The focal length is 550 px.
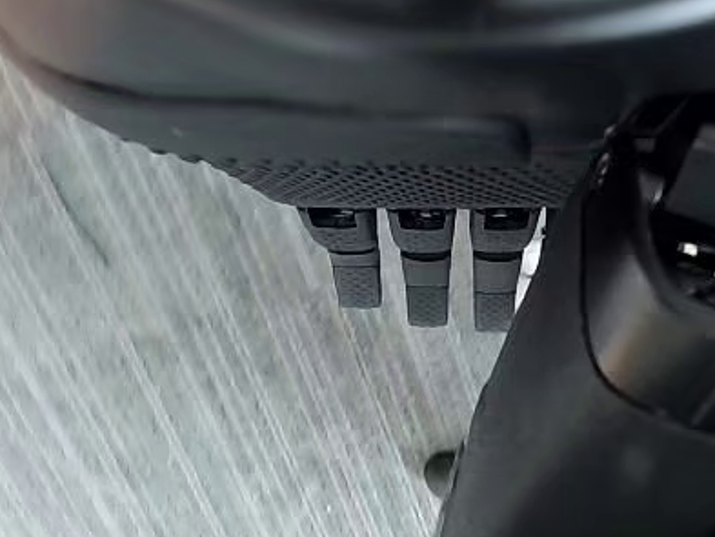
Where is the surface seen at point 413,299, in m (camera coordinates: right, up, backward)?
(0.019, -0.010, -0.180)

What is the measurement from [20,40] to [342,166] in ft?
0.118

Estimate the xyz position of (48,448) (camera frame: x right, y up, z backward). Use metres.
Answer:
(-0.334, -0.201, -0.673)

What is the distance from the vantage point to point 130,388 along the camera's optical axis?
25.67 inches

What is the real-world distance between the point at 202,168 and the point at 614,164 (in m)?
0.571

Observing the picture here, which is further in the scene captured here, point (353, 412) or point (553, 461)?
point (353, 412)

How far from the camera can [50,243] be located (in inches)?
24.60

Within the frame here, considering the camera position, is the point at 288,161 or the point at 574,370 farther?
the point at 288,161

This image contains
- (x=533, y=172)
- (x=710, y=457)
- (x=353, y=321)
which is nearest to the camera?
(x=710, y=457)

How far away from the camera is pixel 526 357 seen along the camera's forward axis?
0.063 meters

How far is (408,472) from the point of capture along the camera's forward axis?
65.0cm

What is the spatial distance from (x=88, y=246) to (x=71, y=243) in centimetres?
1.5

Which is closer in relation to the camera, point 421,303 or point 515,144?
point 515,144

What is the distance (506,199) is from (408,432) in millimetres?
593

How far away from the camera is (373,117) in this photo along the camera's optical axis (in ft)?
0.208

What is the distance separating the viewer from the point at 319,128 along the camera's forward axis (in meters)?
0.068

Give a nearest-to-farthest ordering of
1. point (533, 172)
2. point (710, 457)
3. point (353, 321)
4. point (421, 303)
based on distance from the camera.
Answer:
point (710, 457) → point (533, 172) → point (421, 303) → point (353, 321)

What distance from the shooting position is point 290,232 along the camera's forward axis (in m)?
0.602

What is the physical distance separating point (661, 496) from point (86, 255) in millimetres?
645

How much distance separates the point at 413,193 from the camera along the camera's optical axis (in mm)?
88

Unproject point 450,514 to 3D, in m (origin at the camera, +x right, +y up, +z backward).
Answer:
(0.014, -0.037, -0.080)

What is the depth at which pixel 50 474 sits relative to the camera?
2.227ft

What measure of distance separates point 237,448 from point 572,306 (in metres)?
0.656
